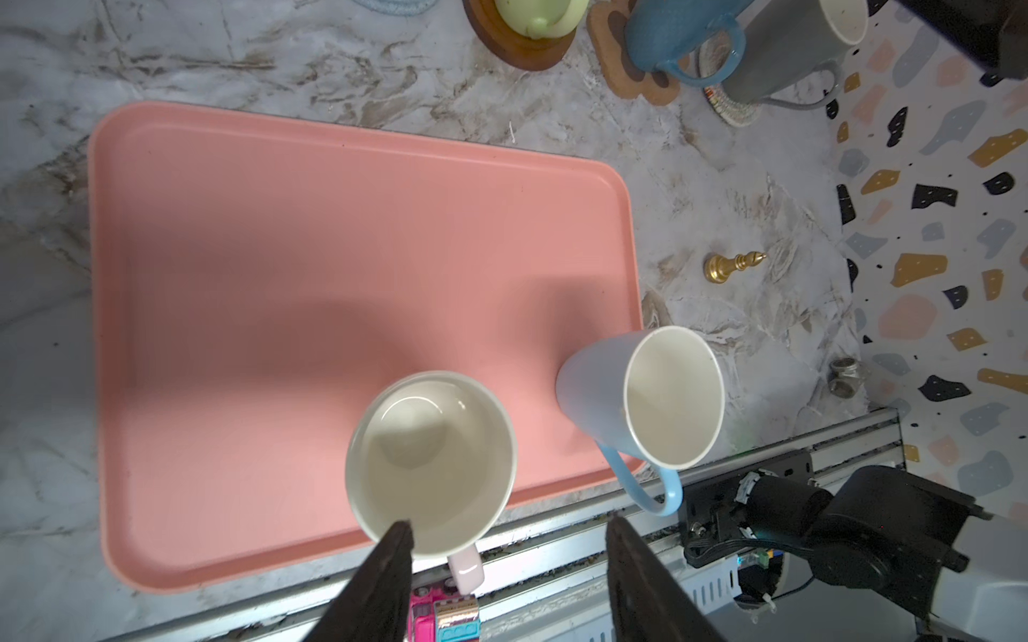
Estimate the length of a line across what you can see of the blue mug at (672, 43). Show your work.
Actual size ≈ 10.8 cm
Opposite edges: (626, 43), (745, 43)
Size in the image = 745 - 626 = 119 px
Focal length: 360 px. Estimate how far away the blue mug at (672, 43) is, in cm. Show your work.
Depth = focal length · actual size / size in the image = 360 · 10.8 / 119 = 32.7 cm
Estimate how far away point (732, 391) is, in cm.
39.2
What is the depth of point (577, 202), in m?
0.334
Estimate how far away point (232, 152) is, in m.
0.237
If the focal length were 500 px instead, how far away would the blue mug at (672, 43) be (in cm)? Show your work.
Depth = focal length · actual size / size in the image = 500 · 10.8 / 119 = 45.4 cm
